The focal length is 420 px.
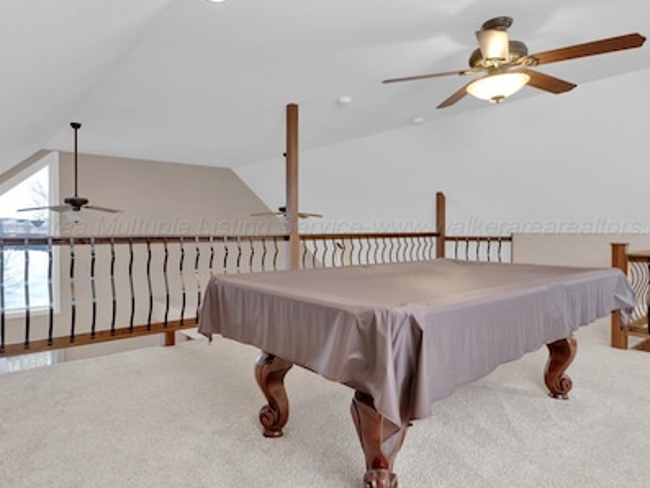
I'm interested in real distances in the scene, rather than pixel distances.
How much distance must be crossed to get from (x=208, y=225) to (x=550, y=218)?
4947mm

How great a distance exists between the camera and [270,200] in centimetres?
747

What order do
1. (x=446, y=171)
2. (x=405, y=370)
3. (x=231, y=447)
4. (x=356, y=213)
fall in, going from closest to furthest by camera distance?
(x=405, y=370) < (x=231, y=447) < (x=446, y=171) < (x=356, y=213)

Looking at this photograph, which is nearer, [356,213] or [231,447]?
[231,447]

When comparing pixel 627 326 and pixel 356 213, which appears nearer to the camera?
pixel 627 326

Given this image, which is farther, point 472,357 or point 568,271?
point 568,271

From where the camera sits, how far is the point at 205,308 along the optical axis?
6.94ft

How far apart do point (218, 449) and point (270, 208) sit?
19.8 ft

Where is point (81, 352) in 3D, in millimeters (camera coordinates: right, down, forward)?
(-3729, 1651, 6110)

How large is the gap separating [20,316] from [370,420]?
602 cm

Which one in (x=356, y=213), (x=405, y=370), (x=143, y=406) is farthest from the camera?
(x=356, y=213)

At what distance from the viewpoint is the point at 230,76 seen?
3428 millimetres

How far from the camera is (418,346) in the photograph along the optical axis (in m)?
1.35

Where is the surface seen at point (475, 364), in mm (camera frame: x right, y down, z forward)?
(529, 429, 1607)

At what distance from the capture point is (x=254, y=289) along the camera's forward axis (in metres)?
1.86

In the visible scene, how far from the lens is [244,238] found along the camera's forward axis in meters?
3.88

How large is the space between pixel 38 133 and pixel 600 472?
15.8 ft

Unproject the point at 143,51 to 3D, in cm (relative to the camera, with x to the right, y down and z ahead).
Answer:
(-136, -143, 294)

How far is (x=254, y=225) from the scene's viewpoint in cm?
773

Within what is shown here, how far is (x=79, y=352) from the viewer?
6119 mm

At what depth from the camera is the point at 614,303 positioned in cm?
256

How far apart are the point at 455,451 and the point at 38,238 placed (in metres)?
2.94

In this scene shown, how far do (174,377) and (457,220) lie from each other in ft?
14.8
